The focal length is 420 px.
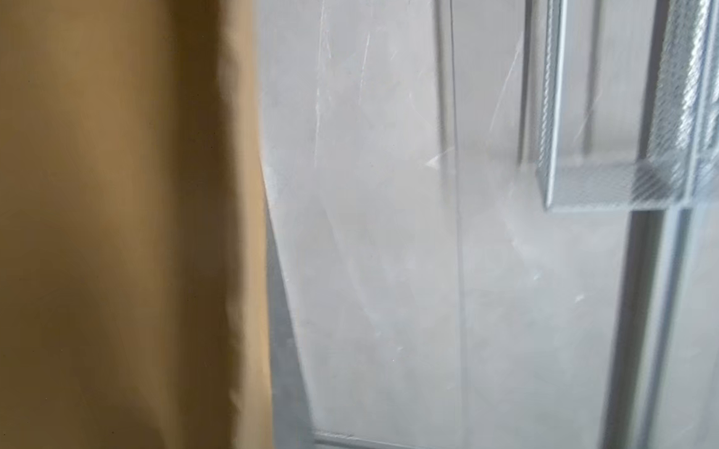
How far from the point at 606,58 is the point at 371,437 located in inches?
22.32

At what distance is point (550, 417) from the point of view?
0.63 m

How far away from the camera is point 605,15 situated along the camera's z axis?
457 millimetres

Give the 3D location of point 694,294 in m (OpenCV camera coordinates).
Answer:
(0.337, 0.072, 0.541)

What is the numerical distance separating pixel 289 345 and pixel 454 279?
9.05 inches

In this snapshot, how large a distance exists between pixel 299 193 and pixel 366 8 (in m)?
0.21

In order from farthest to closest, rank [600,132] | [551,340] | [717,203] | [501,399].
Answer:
[501,399] → [551,340] → [600,132] → [717,203]

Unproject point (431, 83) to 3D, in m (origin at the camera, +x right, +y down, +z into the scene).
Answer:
(0.070, -0.141, 0.490)

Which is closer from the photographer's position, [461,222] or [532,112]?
[532,112]

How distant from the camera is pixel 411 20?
0.47 m

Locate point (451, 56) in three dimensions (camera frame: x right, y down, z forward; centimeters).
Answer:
(8.7, -16.2, 47.8)

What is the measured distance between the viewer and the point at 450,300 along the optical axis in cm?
58.5

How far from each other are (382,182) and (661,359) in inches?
13.94

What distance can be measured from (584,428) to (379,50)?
20.83 inches

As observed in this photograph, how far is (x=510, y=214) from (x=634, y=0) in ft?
0.67

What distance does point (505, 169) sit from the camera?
516 millimetres

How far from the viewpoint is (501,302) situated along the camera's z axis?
1.894 feet

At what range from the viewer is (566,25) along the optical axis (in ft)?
1.51

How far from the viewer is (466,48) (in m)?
0.47

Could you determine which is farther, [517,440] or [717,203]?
[517,440]

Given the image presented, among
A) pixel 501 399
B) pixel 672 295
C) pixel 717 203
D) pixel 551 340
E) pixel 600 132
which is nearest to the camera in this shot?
pixel 717 203

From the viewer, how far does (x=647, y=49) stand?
46.4 centimetres

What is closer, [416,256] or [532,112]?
[532,112]
